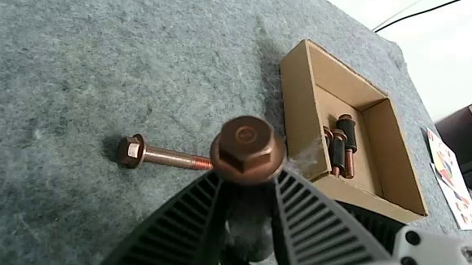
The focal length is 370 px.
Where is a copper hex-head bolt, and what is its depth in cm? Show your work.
Position in the image: (247, 151)
Opposite edges: (238, 183), (259, 119)
Size in pixels = √((259 - 238)² + (183 - 119)²) = 67 px
Physical size ≈ 1.8 cm
Depth = focal length × physical size / size in pixels = 370 × 1.8 / 67 = 9.9 cm
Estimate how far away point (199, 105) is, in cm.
27.1
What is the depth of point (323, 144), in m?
0.28
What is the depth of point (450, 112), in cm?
111.1
